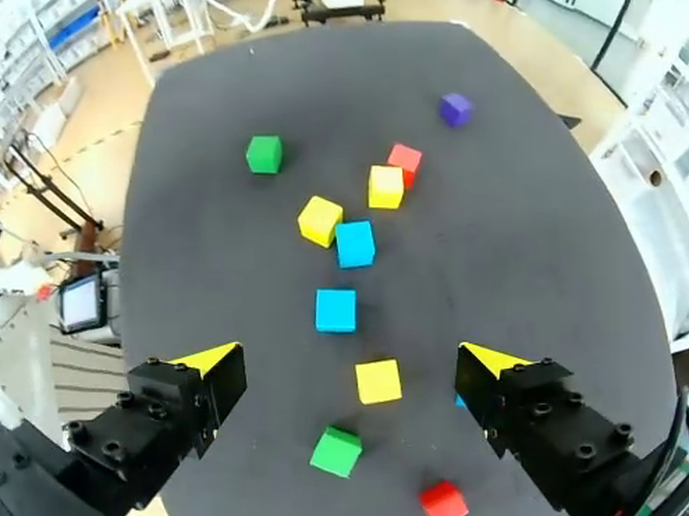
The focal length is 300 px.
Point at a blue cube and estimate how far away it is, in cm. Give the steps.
Position in the image: (334, 303)
Edges: (335, 289), (335, 331)
Apparent size = 331 - 289 = 42 px
Real size ≈ 3.3 cm
Depth = focal length × real size / apparent size = 300 × 3.3 / 42 = 23.6 cm
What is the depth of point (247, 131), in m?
0.335
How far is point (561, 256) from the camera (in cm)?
28.5
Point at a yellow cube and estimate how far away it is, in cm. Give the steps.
Position in the image: (319, 219)
Edges: (301, 211), (335, 228)
Apparent size = √((335 - 301)² + (228 - 211)²) = 38 px
Real size ≈ 3.4 cm
Depth = focal length × real size / apparent size = 300 × 3.4 / 38 = 26.8 cm
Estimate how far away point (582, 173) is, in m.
0.344
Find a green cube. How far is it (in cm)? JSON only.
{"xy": [338, 449], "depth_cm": 17.6}
